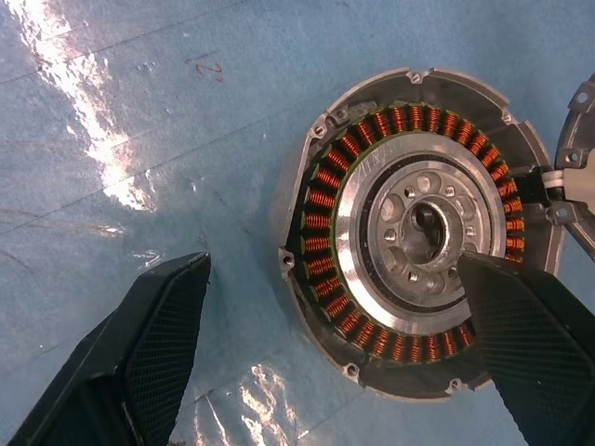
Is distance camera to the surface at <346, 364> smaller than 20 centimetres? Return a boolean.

True

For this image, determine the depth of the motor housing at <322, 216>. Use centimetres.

10.6 centimetres.

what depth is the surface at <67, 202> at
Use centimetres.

10.8 centimetres.

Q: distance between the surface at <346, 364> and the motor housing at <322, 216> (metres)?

0.043 metres.

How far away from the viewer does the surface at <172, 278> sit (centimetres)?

7.8 centimetres.

